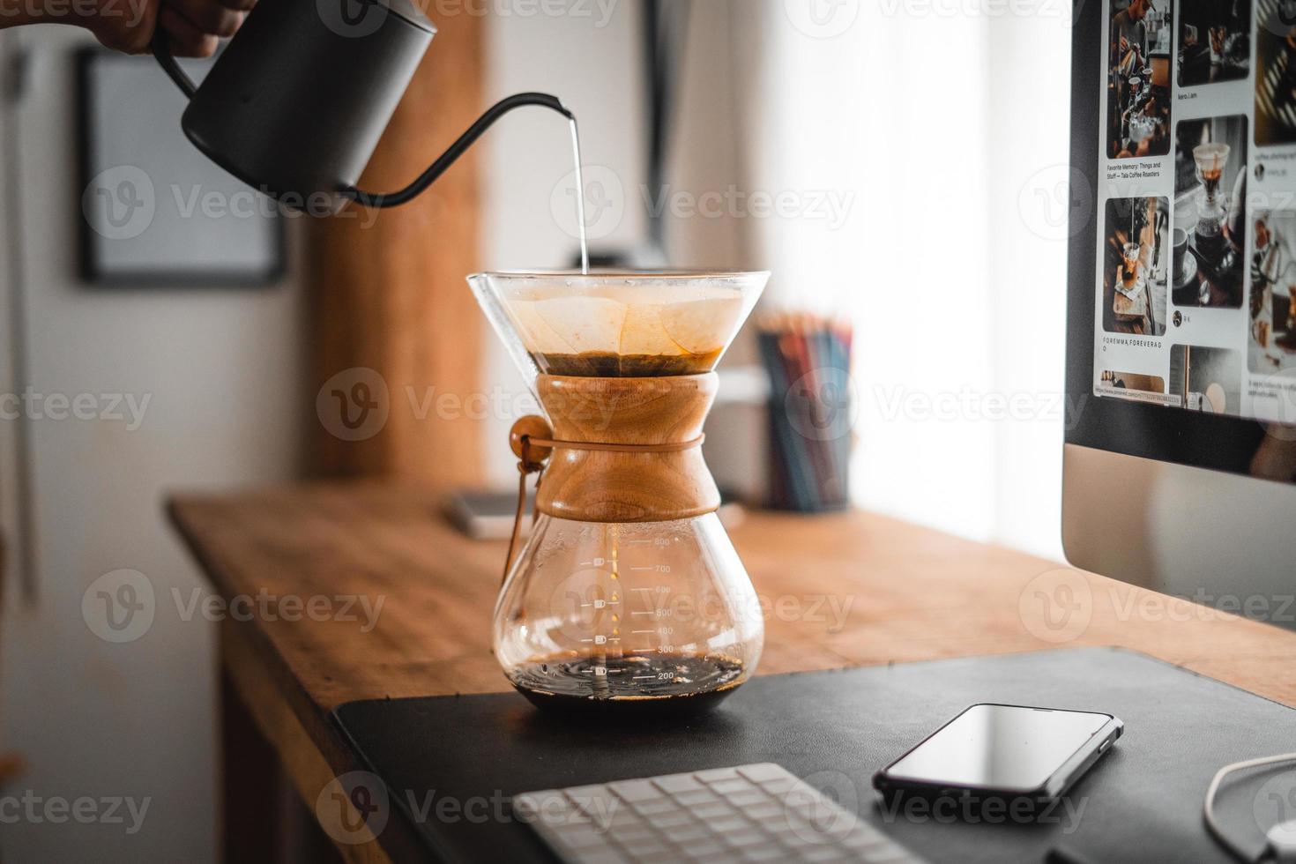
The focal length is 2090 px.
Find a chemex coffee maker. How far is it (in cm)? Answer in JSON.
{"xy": [623, 494], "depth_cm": 101.8}
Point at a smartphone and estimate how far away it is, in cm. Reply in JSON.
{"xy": [1003, 756], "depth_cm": 93.3}
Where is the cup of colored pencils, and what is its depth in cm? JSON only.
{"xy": [809, 411], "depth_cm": 180.6}
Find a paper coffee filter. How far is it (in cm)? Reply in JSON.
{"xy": [618, 319], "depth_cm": 99.8}
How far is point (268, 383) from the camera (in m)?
2.418
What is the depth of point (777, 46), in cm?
232.1
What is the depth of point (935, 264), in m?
1.997
